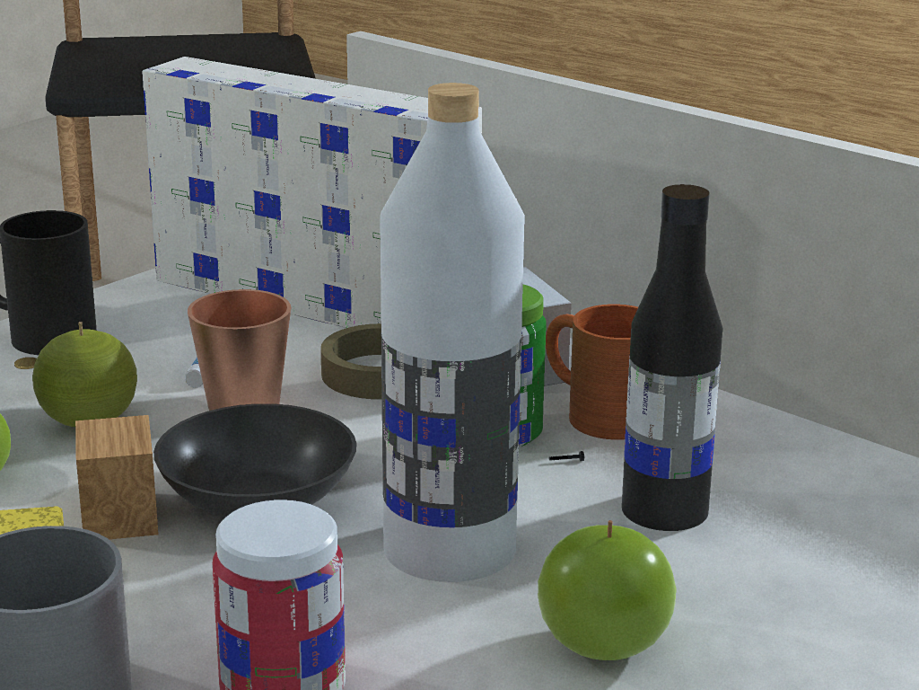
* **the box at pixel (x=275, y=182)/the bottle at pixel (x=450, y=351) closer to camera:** the bottle
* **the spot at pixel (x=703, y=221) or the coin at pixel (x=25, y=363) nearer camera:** the spot at pixel (x=703, y=221)
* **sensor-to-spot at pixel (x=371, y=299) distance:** 1.44 m
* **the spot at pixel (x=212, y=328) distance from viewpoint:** 1.26 m
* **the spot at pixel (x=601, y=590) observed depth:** 0.97 m
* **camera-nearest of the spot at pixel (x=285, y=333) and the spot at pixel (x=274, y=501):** the spot at pixel (x=274, y=501)
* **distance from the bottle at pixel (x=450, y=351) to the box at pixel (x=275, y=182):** 0.47 m
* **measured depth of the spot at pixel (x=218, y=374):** 1.28 m
